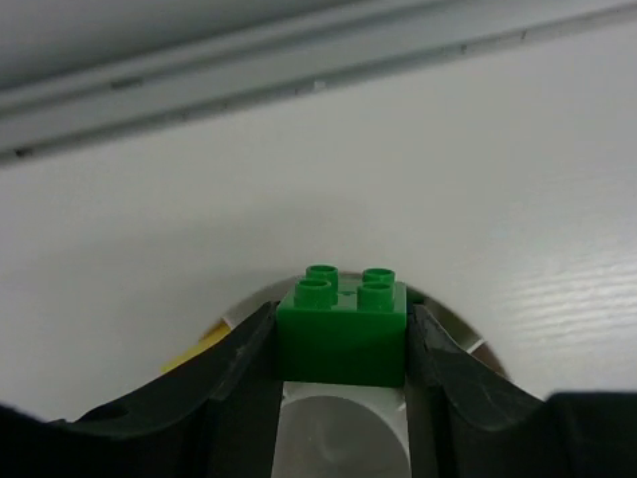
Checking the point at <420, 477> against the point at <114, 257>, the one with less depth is the point at <420, 477>.
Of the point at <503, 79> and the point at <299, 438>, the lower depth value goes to the point at <299, 438>.
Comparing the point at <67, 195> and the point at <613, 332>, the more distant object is the point at <67, 195>.
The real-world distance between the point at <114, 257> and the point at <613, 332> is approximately 11.4 inches.
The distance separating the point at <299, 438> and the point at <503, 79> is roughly 8.6 inches.
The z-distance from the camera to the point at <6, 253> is 13.6 inches.
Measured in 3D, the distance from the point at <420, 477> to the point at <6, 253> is 13.2 inches.
